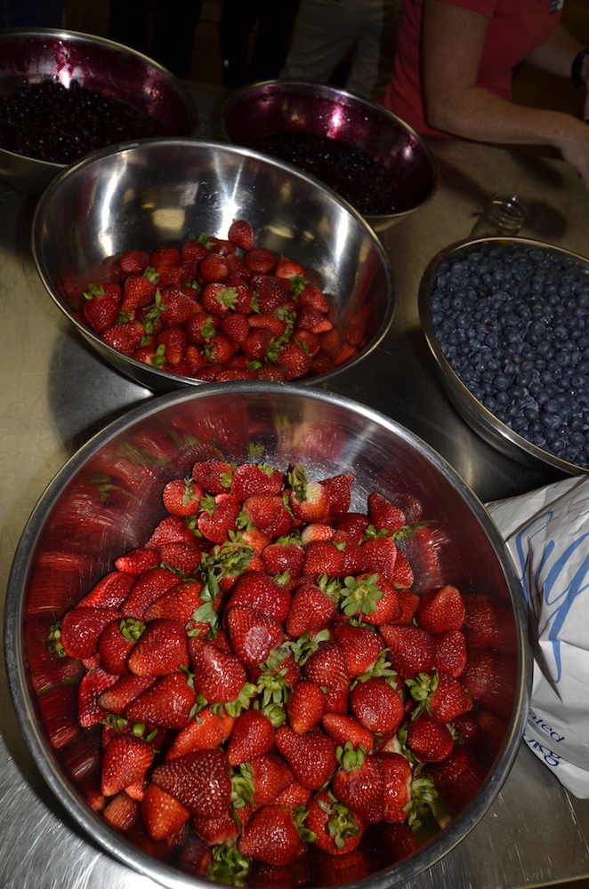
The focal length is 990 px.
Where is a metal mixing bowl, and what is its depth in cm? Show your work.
Pixel: (208, 205)
Endpoints: (37, 208), (387, 259)
Apparent size = √((387 − 37)² + (259 − 208)²) = 354 px
Physical size ≈ 36.8 cm
Distance from the camera = focal length × physical size / apparent size = 990 × 36.8 / 354 = 102.9 cm
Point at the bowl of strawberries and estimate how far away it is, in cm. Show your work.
Pixel: (211, 267)
Endpoints: (35, 224), (392, 309)
Apparent size = √((392 − 35)² + (309 − 224)²) = 367 px
Physical size ≈ 37.2 cm
Distance from the camera = focal length × physical size / apparent size = 990 × 37.2 / 367 = 100.3 cm
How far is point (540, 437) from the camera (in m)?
0.974
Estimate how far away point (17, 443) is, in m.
0.906
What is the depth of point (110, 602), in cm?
79.0
